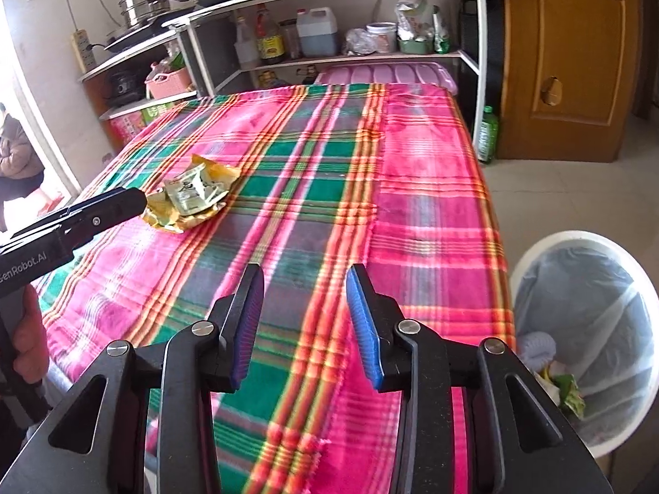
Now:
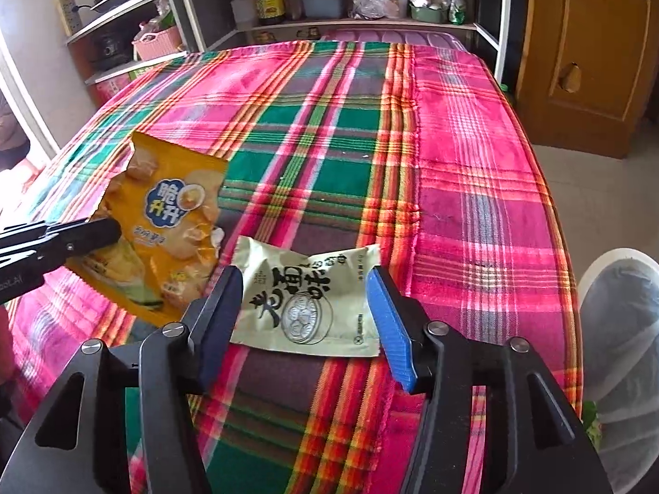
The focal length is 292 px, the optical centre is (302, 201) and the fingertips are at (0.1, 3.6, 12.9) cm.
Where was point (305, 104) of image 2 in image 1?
[300, 140]
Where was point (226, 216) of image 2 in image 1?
[245, 219]
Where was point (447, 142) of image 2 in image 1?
[403, 161]
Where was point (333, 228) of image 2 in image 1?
[316, 222]
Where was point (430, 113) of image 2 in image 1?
[393, 140]
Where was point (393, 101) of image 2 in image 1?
[366, 133]
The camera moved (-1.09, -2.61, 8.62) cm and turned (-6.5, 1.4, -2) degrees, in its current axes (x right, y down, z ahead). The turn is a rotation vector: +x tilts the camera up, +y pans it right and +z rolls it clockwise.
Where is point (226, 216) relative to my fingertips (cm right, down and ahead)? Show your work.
Same point in image 1: (245, 219)
Lens distortion: small
Corrected for the turn = (245, 219) rotated by (6.5, -1.4, 2) degrees = (238, 184)
Shift in y = 184 − 216 = -32 px
Pixels from centre = 184 − 201 = -17 px
Depth = (focal length × move down − pixels from centre × move ahead) ÷ shift = (292 × (-2.61) − (-17) × 8.62) ÷ (-32) = (-762.12 − (-146.54)) ÷ (-32) = -615.58 ÷ (-32) = 19.2 cm
Right of the camera = (x − centre x) × depth ÷ focal length = (226 − 302) × 19.2 ÷ 292 = -5.0 cm
Down from the camera = (y − centre y) × depth ÷ focal length = (216 − 201) × 19.2 ÷ 292 = 1.0 cm
From the fingertips = (right, down, depth) − fingertips = (-5.0, 1.0, 19.2) − (0.1, 3.6, 12.9) = (-5.1, -2.6, 6.3) cm
Between the fingers? no
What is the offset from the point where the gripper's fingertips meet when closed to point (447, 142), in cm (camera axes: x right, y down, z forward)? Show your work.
Same point in image 1: (403, 161)
Lens distortion: too large to triangulate
Depth ≈ 20.3 cm
Right of the camera ≈ 11.3 cm
Down from the camera ≈ -4.6 cm
From the fingertips = (right, down, depth) − fingertips = (11.3, -4.6, 20.3) − (0.1, 3.6, 12.9) = (11.2, -8.2, 7.4) cm
Between the fingers? no
